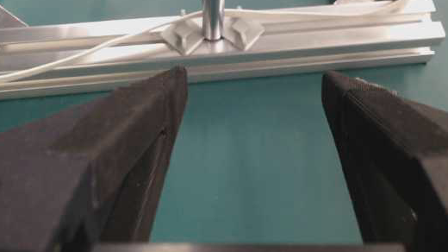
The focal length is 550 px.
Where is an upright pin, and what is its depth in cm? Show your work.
Position in the image: (214, 1)
Endpoints: (202, 3), (224, 3)
Size in the image = 224 - 202 = 22 px
True size ≈ 1.1 cm
Distance from the camera = focal length × true size / size in the image = 550 × 1.1 / 22 = 27.5 cm
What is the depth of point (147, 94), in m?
0.137
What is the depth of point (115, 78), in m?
0.322
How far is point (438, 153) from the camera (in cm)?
9.3
